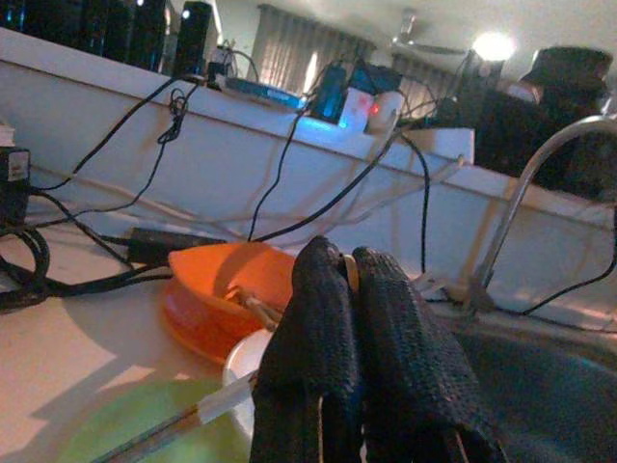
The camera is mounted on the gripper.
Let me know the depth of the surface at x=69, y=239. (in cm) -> approximately 51.4 cm
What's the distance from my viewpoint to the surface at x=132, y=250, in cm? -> approximately 51.0 cm
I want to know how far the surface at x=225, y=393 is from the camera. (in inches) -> approximately 7.7 in
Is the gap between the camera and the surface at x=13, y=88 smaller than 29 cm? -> no
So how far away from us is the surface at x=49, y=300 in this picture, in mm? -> approximately 386 mm
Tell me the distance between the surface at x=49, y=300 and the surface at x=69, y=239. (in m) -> approximately 0.153 m
